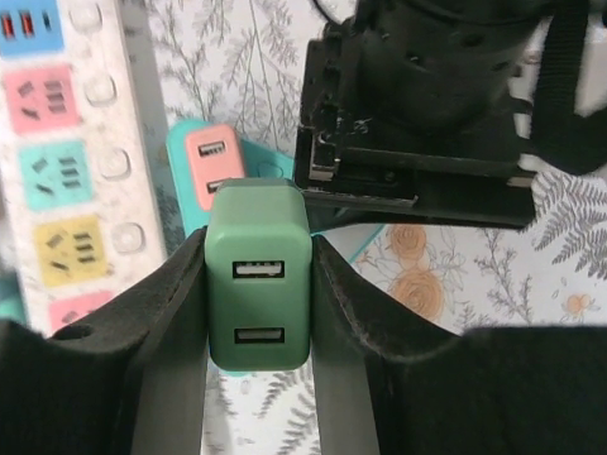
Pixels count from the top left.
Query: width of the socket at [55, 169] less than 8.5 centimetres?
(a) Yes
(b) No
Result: (a)
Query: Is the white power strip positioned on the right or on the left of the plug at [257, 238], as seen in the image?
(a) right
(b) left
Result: (b)
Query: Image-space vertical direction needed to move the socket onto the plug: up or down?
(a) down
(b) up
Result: (a)
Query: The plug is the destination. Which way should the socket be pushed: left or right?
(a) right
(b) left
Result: (a)
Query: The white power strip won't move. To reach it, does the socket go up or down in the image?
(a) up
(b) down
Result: (a)
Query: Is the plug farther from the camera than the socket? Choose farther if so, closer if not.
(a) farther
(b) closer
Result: (b)
